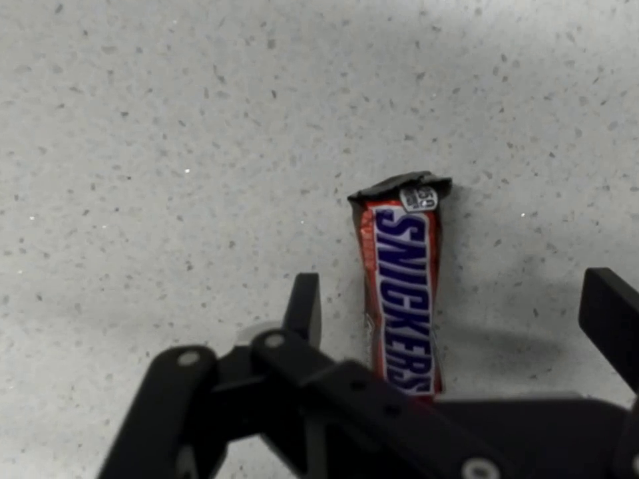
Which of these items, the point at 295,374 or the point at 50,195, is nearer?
the point at 295,374

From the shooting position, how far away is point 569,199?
0.580 ft

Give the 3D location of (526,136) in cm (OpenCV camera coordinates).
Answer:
(7.5, -3.8, 17.1)

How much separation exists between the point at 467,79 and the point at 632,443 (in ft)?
0.43

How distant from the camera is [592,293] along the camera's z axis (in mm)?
147

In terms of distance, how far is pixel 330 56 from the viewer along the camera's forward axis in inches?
6.69

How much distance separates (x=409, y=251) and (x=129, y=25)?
125mm

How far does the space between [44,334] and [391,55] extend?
0.18 m

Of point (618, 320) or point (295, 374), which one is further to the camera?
point (618, 320)

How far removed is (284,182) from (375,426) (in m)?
0.12

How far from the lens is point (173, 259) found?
0.20 metres

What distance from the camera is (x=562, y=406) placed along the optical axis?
0.09 metres

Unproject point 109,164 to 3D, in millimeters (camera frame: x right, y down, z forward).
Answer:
(-79, -28, 191)

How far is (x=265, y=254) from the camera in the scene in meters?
0.20

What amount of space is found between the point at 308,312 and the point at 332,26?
3.92 inches

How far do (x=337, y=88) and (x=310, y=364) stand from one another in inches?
4.21

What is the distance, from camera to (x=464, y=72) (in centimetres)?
16.7

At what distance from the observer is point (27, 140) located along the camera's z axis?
19.1 cm

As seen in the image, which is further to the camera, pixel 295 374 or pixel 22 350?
pixel 22 350

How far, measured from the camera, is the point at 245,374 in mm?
111

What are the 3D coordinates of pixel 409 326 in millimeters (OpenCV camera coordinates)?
(33, 31, 174)

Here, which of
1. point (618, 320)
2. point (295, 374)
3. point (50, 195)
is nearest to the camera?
point (295, 374)

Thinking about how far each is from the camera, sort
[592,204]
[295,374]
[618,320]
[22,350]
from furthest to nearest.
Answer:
[22,350] → [592,204] → [618,320] → [295,374]
